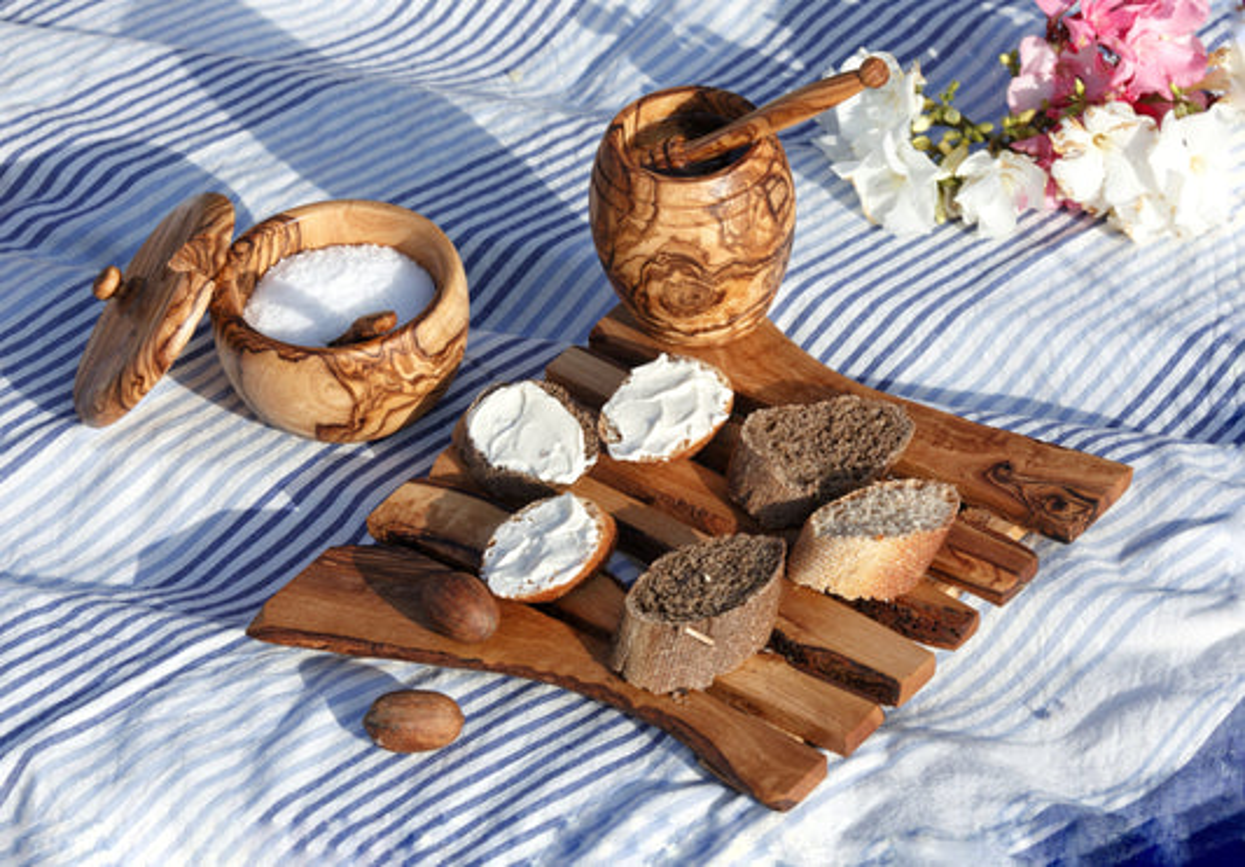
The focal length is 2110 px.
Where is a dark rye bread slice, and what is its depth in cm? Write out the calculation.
Position in the image: (814, 454)
Endpoints: (729, 489), (909, 419)
Span in the image = sqrt((909 - 729)^2 + (489 - 419)^2) = 193 px
Physical span: about 6.6 cm
Depth = focal length * physical span / span in the image = 2110 * 6.6 / 193 = 72.2 cm
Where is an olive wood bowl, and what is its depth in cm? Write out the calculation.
Position in the image: (351, 368)
Endpoints: (218, 351), (468, 307)
Span in the image = sqrt((468 - 218)^2 + (351 - 307)^2) = 254 px
Physical span: about 9.1 cm
Depth = focal length * physical span / span in the image = 2110 * 9.1 / 254 = 75.6 cm
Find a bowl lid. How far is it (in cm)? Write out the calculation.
Position in the image: (152, 307)
Endpoints: (85, 421), (220, 195)
Span in the image = sqrt((220 - 85)^2 + (421 - 195)^2) = 263 px
Physical span: about 9.4 cm
Depth = focal length * physical span / span in the image = 2110 * 9.4 / 263 = 75.4 cm
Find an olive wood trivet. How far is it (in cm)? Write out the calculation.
Position in the image: (543, 657)
Endpoints: (286, 587), (823, 765)
Span in the image = sqrt((823 - 286)^2 + (765 - 587)^2) = 566 px
Physical span: about 18.6 cm
Depth = focal length * physical span / span in the image = 2110 * 18.6 / 566 = 69.3 cm
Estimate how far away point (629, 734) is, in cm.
68.9
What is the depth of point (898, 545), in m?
0.68
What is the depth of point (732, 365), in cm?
77.6
